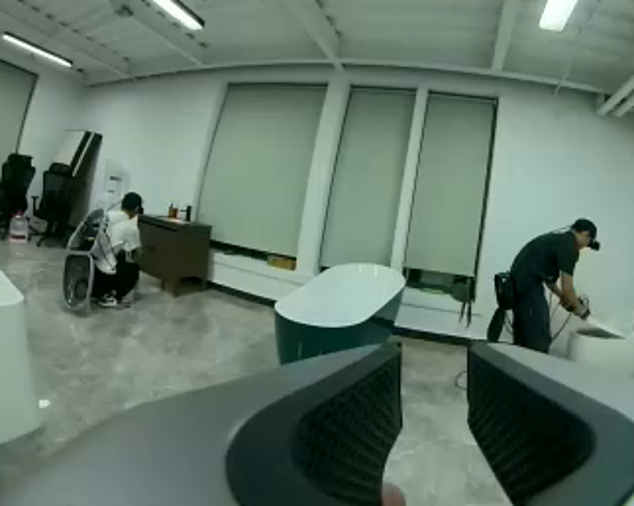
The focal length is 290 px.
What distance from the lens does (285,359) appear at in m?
1.765

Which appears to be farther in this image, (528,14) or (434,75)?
(434,75)

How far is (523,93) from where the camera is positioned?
209.8 cm

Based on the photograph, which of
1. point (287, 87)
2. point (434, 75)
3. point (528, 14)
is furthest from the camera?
point (287, 87)

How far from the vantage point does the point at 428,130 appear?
8.754 ft

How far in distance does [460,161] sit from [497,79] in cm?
96.7

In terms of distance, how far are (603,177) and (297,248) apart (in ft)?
10.718

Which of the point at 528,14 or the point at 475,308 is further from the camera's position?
the point at 475,308

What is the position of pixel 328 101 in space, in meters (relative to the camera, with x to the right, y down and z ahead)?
(0.043, -1.615, 2.993)

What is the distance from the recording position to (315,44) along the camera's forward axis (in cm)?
276.1

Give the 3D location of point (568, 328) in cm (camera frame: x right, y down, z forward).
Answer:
(219.8, 81.7, 203.6)

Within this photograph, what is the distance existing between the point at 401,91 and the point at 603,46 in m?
2.069

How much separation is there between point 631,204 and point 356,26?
3.235 meters

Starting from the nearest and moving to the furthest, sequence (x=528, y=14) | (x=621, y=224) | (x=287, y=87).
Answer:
(x=528, y=14) → (x=621, y=224) → (x=287, y=87)

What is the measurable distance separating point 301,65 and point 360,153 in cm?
131.8

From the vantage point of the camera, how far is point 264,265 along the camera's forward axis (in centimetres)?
343.6

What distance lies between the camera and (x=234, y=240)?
370.4 cm

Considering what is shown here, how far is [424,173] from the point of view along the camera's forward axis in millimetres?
2720

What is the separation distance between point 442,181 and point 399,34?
1513 millimetres

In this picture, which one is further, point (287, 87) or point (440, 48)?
point (287, 87)

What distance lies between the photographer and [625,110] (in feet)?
4.763

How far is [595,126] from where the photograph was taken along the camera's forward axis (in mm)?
1769

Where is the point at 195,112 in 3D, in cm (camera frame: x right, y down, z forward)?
(-168.9, -173.1, 378.1)
